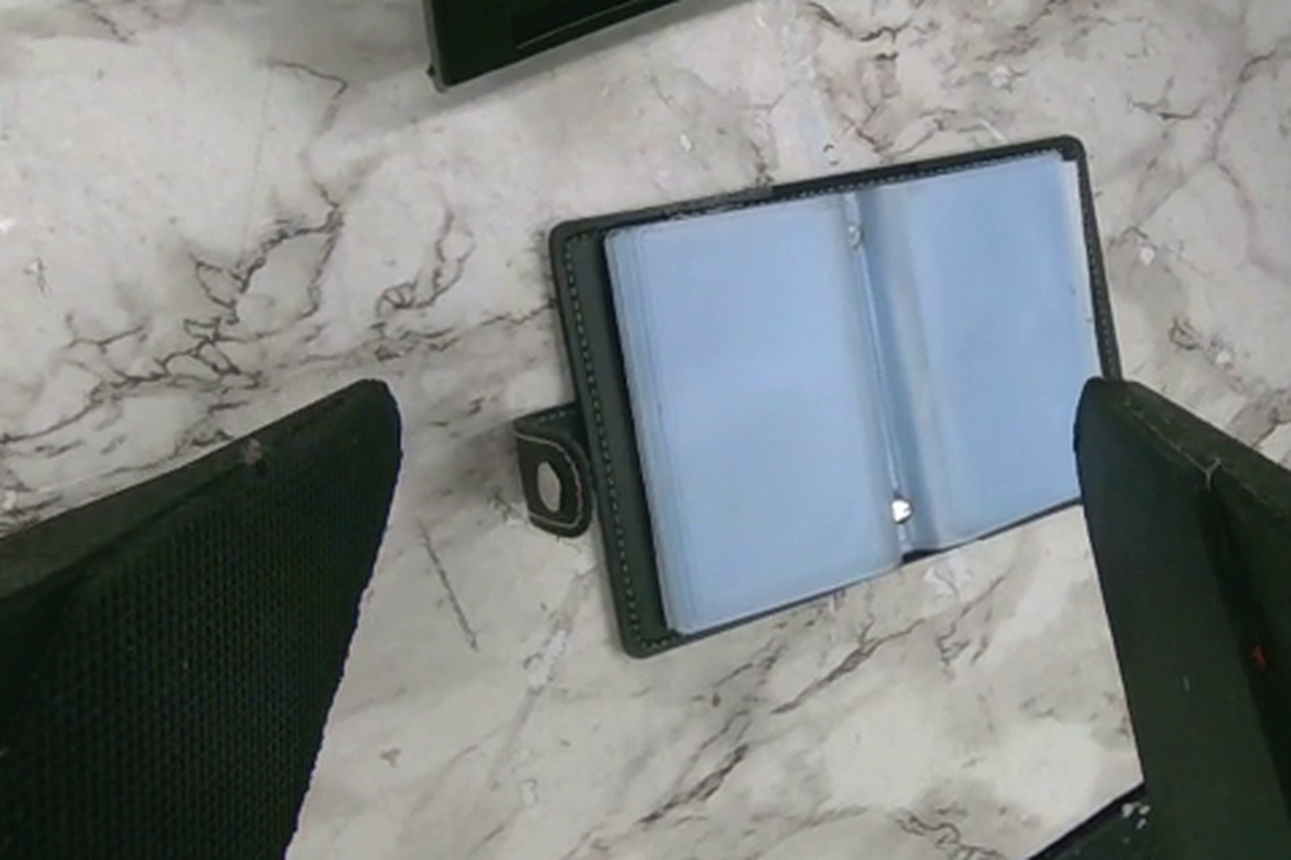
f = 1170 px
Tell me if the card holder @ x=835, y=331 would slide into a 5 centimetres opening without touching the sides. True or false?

False

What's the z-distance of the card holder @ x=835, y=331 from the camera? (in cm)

About 29.1 centimetres

